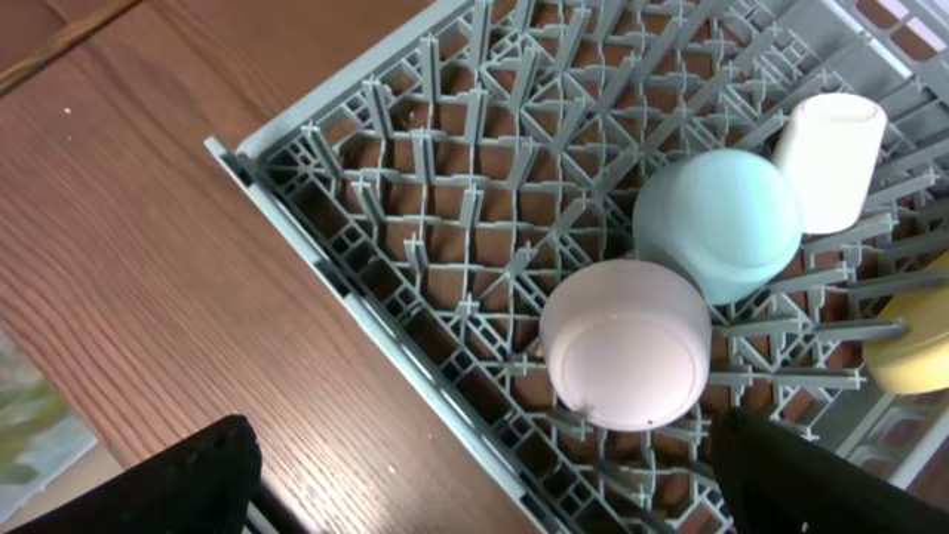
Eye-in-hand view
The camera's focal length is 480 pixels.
- How do I reposition the tool tip sideways and up or down so it's aimed at the white cup at <828, 146>?
- 25cm right, then 0cm up
- gripper pushed 10cm where it points... still short of the white cup at <828, 146>?
- Yes
- In the direction the gripper is pointing, how far off is the light blue bowl at <716, 214>?
- Approximately 24cm
- Where does the light blue bowl at <716, 214> sit, left or right, with respect to the gripper?
- Right
